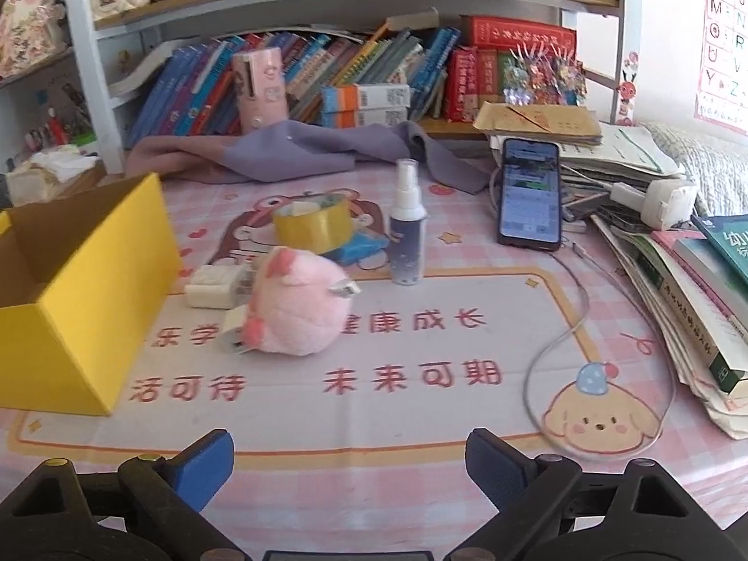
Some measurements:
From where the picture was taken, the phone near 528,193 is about 17.6 inches away.
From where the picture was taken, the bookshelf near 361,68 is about 25.1 inches away.
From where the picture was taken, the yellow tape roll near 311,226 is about 15.7 inches away.
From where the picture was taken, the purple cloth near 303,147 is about 23.7 inches away.
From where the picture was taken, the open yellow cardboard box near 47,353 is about 9.8 inches away.
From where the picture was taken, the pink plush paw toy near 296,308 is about 11.7 inches away.
